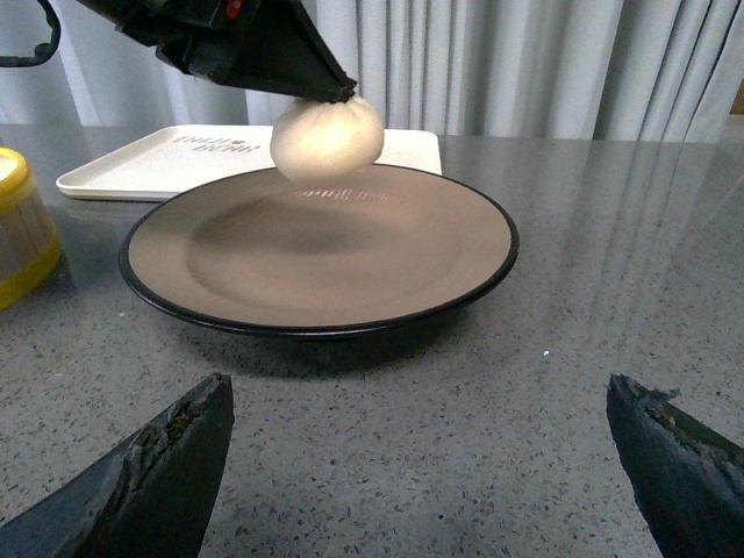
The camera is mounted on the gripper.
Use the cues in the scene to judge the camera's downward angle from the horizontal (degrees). 30 deg
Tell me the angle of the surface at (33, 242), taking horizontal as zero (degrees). 85 deg
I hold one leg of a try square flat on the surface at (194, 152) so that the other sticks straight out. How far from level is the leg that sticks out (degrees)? 89 deg
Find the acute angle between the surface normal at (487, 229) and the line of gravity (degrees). 26 deg
